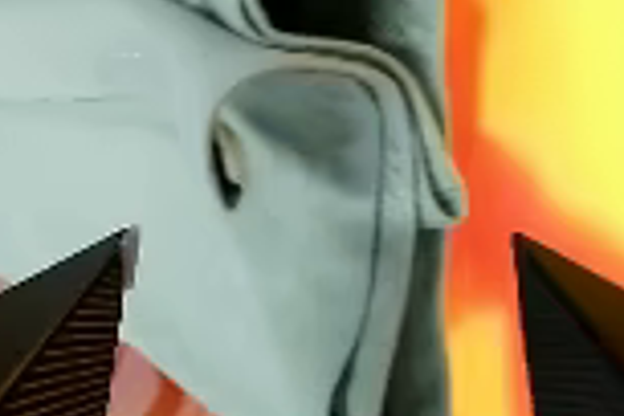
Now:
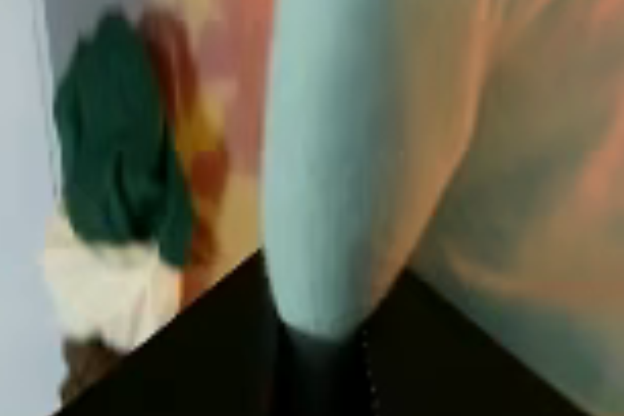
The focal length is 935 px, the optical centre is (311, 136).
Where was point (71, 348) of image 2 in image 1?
out of view
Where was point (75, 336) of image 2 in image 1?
out of view
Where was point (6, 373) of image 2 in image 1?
out of view
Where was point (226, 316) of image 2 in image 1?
on the gripper
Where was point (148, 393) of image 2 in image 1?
on the gripper
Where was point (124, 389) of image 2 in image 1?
on the gripper
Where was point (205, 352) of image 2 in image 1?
on the gripper
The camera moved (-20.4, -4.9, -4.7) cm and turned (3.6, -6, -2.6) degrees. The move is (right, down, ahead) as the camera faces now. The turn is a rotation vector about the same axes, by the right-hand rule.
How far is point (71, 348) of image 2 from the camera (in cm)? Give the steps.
In image 1: out of view, so can't triangulate
Depth by eye ≈ 98.5 cm
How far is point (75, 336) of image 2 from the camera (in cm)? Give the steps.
In image 1: out of view, so can't triangulate
Depth by eye ≈ 98.0 cm
